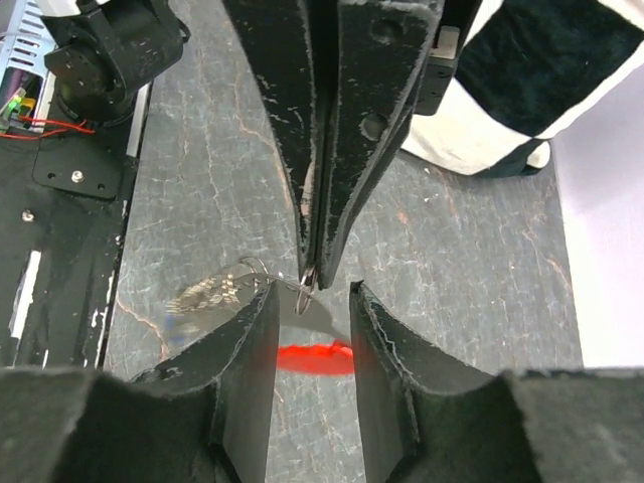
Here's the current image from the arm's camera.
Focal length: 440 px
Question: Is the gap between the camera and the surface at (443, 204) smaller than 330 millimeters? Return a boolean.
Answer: false

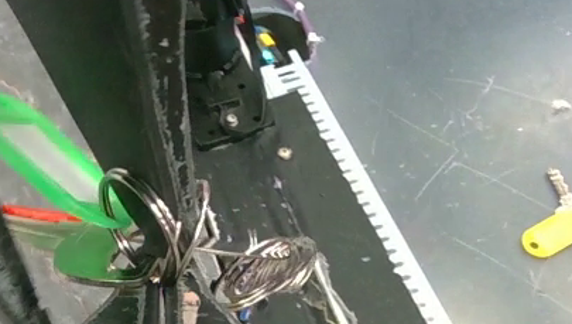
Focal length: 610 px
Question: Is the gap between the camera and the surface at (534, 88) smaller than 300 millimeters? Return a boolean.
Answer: false

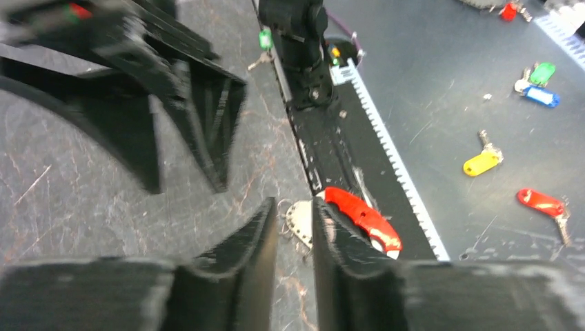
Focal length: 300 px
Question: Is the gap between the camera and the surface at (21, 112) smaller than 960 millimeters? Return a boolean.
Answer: true

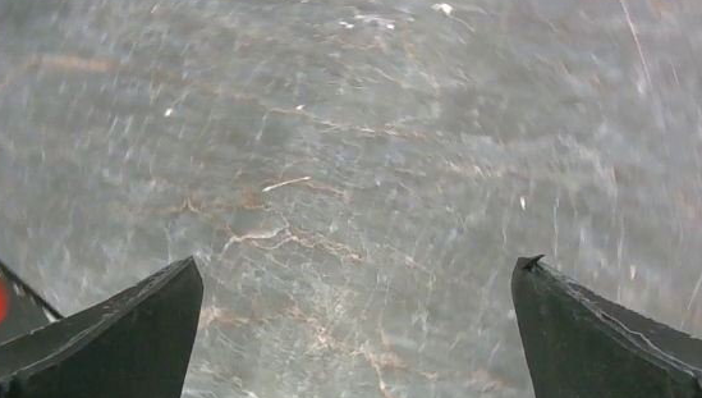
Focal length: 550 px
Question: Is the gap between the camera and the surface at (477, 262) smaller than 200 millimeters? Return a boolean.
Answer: false

